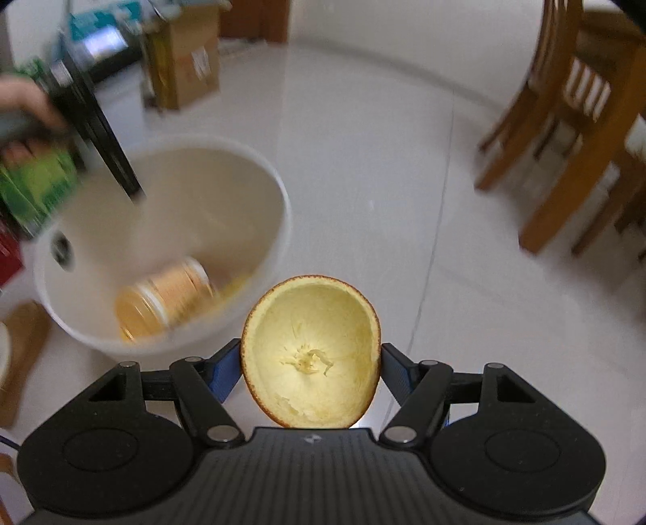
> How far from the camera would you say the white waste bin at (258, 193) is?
30.4 cm.
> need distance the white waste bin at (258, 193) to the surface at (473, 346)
46.0 cm.
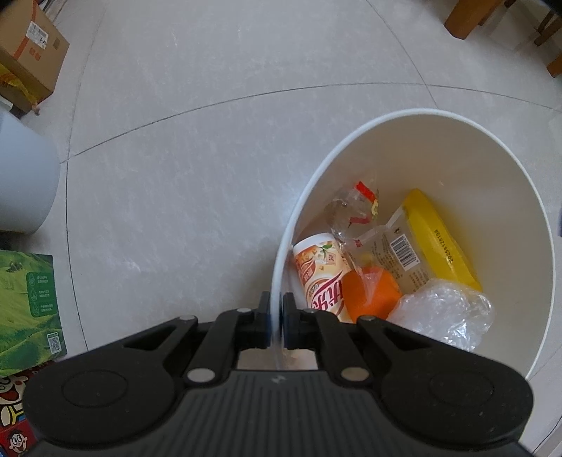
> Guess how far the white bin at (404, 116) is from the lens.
13.9 cm.
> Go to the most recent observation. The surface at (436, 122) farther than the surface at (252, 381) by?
8.3 cm.
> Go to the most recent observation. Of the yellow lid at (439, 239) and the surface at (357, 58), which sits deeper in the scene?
The surface at (357, 58).
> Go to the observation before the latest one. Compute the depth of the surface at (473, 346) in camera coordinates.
49.9 cm.
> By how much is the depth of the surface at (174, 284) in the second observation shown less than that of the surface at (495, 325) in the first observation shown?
14.2 cm.
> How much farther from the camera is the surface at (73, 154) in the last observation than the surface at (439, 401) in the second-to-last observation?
33.5 cm.
